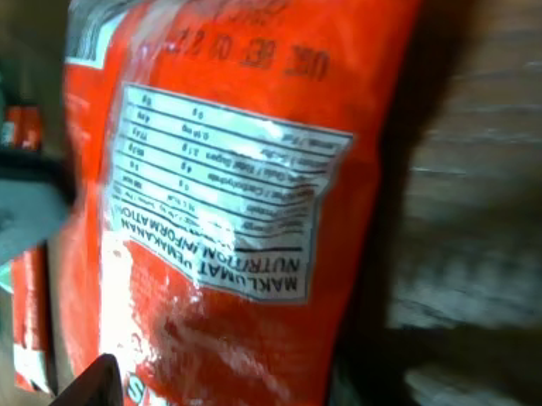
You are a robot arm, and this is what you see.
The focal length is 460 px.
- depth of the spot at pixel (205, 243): 7.4 cm
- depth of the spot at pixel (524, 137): 7.1 cm
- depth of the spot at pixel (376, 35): 6.5 cm
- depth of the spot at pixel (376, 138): 7.2 cm
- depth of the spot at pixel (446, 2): 7.7 cm
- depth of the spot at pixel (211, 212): 7.3 cm
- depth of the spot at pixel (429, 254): 8.2 cm
